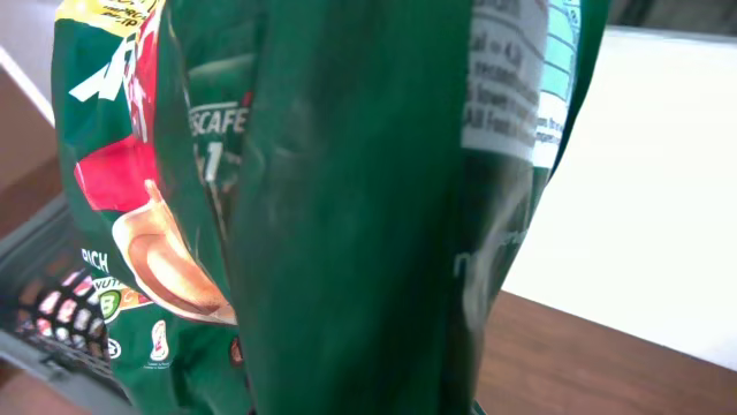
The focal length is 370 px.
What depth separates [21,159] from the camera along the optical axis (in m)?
0.853

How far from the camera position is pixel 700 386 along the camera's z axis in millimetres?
487

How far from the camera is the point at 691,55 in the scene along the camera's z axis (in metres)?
0.271

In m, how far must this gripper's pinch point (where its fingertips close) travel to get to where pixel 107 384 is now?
0.287

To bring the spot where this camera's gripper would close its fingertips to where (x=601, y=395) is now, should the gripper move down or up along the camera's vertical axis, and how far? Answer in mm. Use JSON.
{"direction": "down", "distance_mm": 215}

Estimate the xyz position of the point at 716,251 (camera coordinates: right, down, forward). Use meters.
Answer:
(0.358, 0.046, 0.377)

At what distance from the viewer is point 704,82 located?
0.921 feet

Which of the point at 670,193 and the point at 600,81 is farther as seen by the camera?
the point at 670,193

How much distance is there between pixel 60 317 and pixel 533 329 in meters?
0.597

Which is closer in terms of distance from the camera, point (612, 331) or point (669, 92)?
point (669, 92)

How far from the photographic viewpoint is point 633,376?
500 millimetres

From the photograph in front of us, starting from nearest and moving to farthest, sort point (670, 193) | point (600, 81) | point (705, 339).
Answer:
point (600, 81)
point (670, 193)
point (705, 339)

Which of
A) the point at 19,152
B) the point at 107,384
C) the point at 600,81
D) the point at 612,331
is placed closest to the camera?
the point at 107,384

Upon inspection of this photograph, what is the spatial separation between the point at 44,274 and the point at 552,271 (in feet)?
1.974

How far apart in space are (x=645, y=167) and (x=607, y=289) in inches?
8.37

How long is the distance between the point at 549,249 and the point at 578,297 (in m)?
0.110

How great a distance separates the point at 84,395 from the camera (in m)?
0.275

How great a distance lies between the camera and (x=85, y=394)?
27.5cm

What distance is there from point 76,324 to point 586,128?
21.72 inches

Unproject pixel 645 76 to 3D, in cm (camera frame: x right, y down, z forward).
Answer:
(22.3, -10.3, 29.4)

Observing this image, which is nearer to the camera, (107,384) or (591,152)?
(107,384)

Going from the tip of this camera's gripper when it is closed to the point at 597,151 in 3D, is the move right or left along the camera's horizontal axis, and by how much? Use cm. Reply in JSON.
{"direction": "right", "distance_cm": 22.3}

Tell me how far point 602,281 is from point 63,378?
1.880ft

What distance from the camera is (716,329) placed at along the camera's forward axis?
454 mm

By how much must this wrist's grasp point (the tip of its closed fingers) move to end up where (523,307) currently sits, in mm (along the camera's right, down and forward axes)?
(245, 122, 482)

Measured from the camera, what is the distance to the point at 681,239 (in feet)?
1.260

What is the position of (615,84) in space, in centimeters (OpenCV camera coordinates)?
(20.8, -10.1, 30.8)
